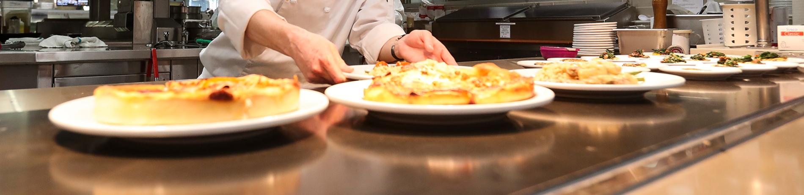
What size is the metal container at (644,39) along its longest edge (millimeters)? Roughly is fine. 158
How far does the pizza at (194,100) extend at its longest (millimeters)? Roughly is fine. 206
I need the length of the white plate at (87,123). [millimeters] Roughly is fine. 275
